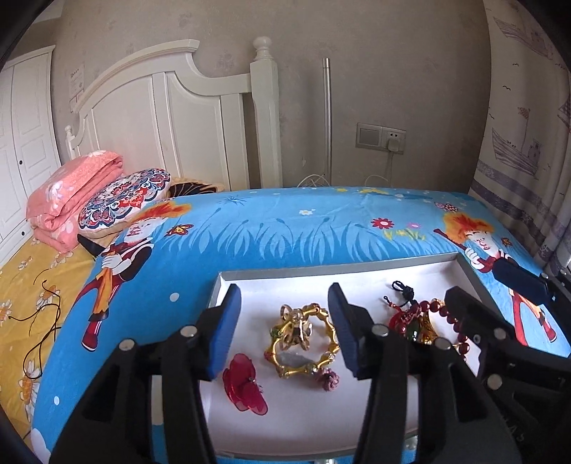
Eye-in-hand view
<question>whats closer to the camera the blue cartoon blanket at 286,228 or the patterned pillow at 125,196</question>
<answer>blue cartoon blanket</answer>
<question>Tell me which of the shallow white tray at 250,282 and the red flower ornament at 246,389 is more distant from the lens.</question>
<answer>shallow white tray</answer>
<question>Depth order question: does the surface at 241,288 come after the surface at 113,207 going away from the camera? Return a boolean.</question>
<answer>False</answer>
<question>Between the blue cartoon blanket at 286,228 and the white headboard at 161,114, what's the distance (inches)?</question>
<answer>31.7</answer>
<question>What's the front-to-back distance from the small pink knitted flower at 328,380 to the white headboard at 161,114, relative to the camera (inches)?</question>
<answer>22.5</answer>
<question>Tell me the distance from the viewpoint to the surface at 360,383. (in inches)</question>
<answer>5.7</answer>
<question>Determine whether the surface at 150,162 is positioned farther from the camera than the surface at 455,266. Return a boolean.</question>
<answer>True</answer>
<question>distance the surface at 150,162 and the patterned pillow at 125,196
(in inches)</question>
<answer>16.8</answer>
